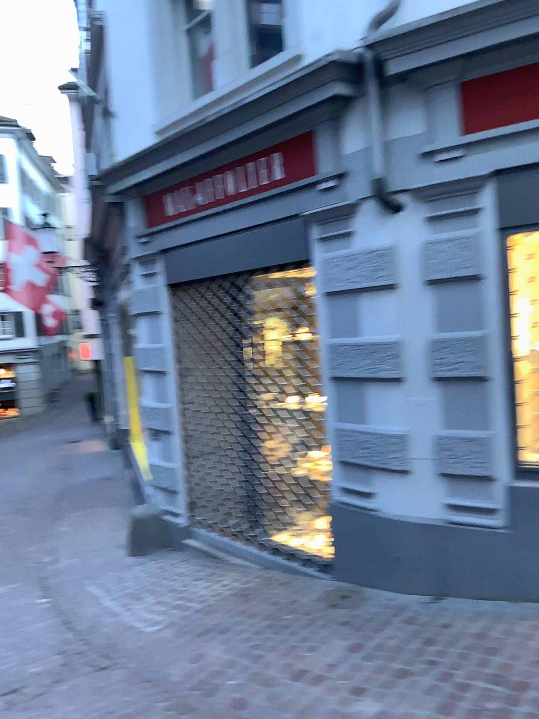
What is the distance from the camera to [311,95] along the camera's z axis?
3.48 m

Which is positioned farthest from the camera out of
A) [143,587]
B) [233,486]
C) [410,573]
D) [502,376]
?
[233,486]

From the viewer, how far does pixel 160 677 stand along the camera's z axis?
3.05 m

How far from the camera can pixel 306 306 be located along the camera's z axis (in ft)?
13.9

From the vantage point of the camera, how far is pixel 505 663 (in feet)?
8.65

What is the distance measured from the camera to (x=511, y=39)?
113 inches

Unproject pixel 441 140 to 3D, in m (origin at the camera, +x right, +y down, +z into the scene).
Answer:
(0.93, -1.13, 3.21)

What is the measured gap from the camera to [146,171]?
482 centimetres

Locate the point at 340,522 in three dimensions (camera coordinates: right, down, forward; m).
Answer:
(0.46, 1.11, 3.88)

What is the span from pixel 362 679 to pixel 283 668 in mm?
413

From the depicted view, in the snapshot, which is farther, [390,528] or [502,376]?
[390,528]

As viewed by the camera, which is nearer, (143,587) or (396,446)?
(396,446)

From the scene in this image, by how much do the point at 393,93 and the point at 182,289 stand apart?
2.23m

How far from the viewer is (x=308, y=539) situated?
4359 mm

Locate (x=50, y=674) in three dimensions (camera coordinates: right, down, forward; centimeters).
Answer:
(-118, 174, 324)

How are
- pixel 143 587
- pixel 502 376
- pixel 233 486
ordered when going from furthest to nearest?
pixel 233 486, pixel 143 587, pixel 502 376

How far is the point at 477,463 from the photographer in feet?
10.9

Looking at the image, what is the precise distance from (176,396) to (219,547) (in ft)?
4.18

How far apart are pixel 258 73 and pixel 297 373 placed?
2065 millimetres

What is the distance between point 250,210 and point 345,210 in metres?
0.77

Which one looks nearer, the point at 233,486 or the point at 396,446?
the point at 396,446

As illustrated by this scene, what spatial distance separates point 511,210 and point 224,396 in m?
2.48

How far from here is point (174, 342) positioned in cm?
489
